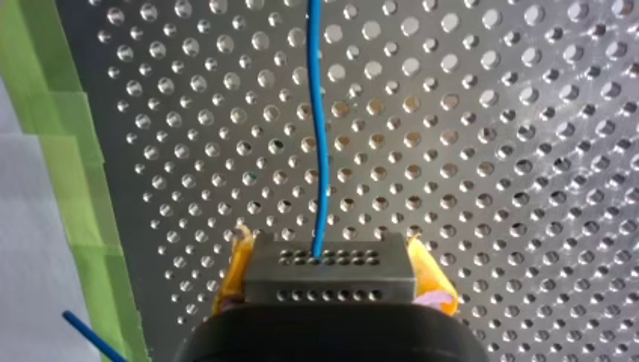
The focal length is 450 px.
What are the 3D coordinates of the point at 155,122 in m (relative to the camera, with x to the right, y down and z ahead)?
(-0.100, -0.043, 0.275)

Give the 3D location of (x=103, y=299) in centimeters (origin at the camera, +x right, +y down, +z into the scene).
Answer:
(-16.2, 7.8, 33.9)

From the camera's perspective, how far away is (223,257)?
1.011 feet

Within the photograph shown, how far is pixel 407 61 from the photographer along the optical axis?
0.242 m

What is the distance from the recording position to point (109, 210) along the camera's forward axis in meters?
0.305

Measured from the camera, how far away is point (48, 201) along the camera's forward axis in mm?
311

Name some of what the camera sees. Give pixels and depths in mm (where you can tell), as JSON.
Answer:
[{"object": "green tape", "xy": [45, 113], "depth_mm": 283}, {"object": "single blue cable", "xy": [320, 136]}]

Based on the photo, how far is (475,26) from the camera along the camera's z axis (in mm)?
230

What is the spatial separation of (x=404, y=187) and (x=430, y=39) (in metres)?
0.084

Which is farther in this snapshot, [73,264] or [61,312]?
[61,312]

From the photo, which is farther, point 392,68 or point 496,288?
point 496,288

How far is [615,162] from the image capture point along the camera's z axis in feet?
0.813

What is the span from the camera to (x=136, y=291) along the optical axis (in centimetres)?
33.1

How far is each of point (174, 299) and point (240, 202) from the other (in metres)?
0.099

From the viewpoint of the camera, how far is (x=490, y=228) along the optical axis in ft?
0.899

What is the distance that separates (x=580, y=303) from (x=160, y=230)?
10.85 inches

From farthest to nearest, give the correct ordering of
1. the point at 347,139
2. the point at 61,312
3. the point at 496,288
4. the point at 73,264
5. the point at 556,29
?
1. the point at 61,312
2. the point at 73,264
3. the point at 496,288
4. the point at 347,139
5. the point at 556,29

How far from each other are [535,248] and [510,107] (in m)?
0.090
